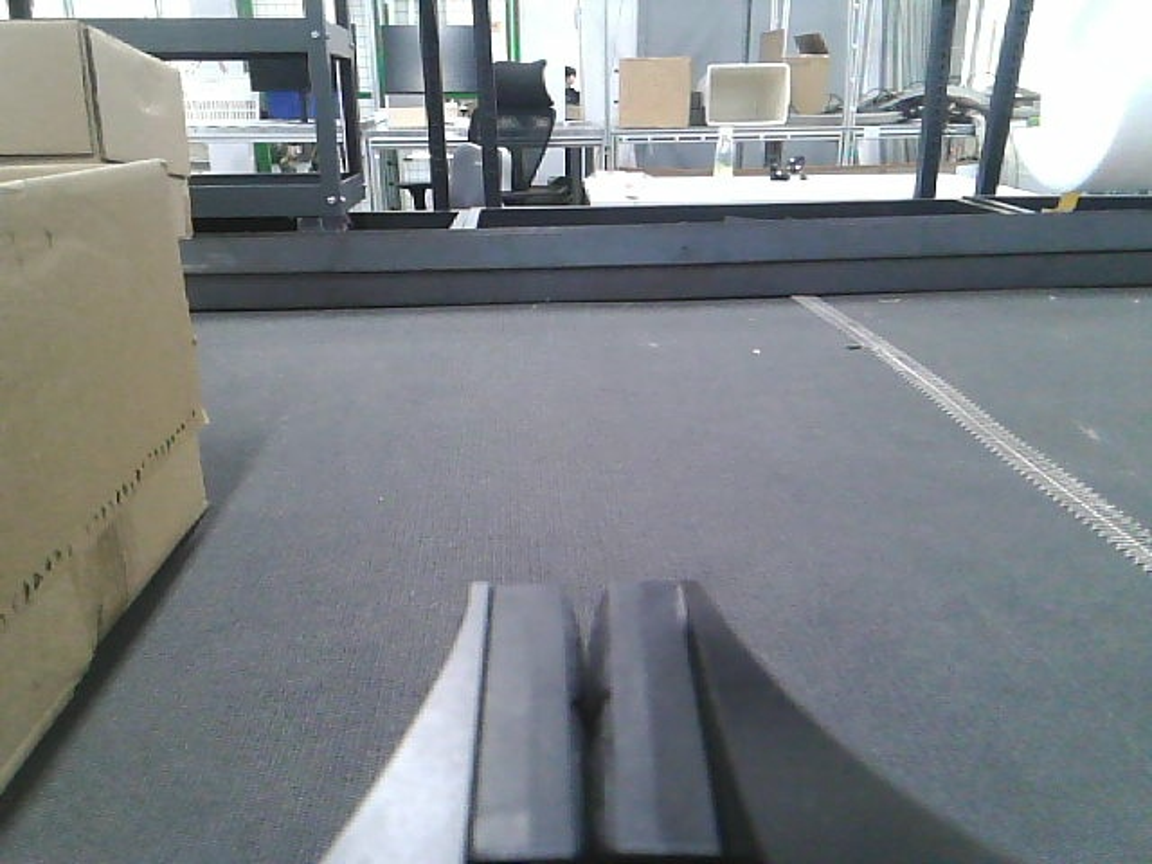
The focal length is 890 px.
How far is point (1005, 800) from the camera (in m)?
0.306
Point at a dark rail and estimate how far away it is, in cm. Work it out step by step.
Pixel: (648, 261)
Opposite edges: (667, 225), (669, 299)
Size in the image = √((669 − 667)² + (299 − 225)²) = 74 px
Real size ≈ 8.0 cm
Depth = focal length × real size / size in the image = 890 × 8.0 / 74 = 96.2 cm
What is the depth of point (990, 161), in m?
1.823
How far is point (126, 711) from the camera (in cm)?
35.2
